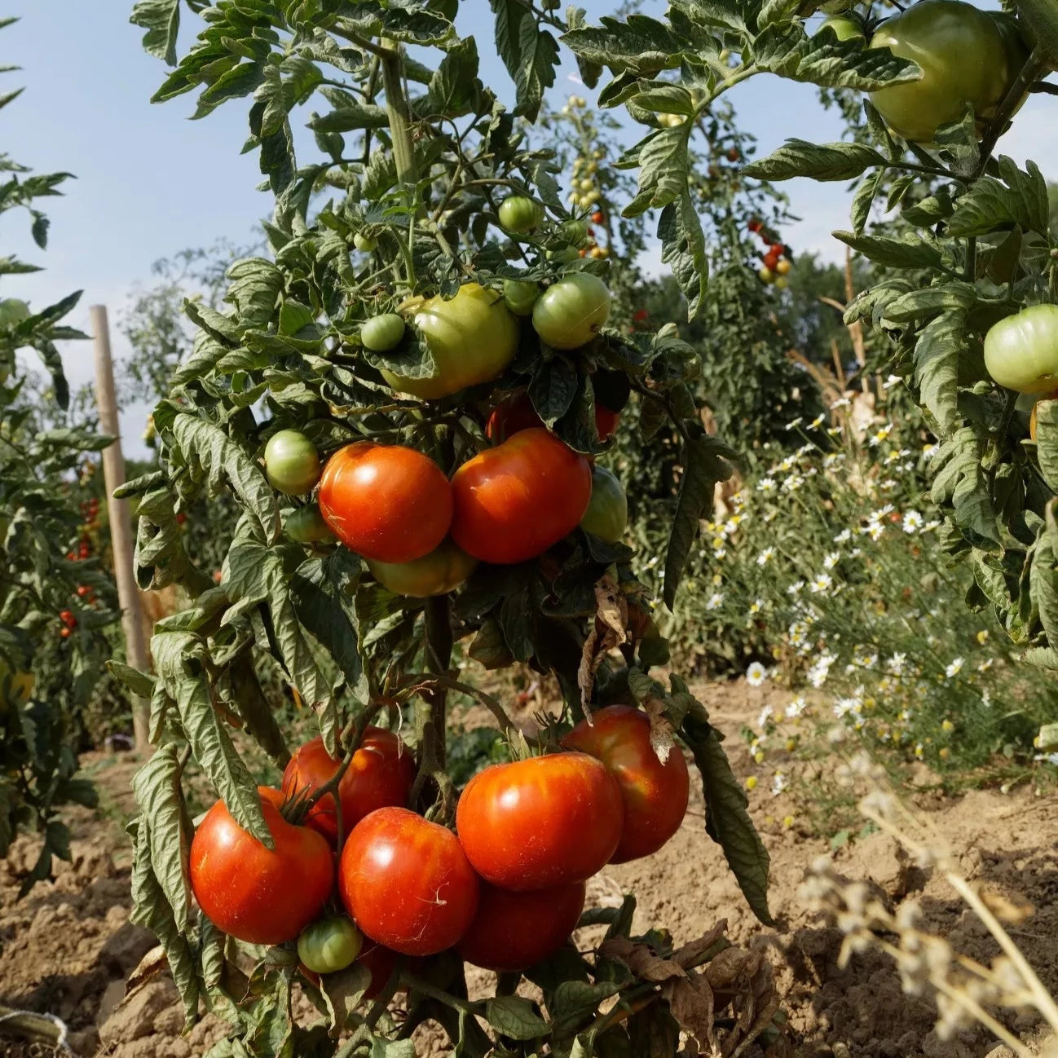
the tomato leaf at (729, 816) depth from viewpoint: 0.858 m.
the unripe green tomato at (426, 572) depth (from camera): 0.813 m.
camera range to the cluster of red tomatoes at (432, 862): 0.777 m.
the ripe red tomato at (540, 821) z distance from camera: 0.755 m.
dist the ripe red tomato at (540, 821) to the unripe green tomato at (426, 572): 0.147 m.
point (531, 787) depth value: 0.764 m.
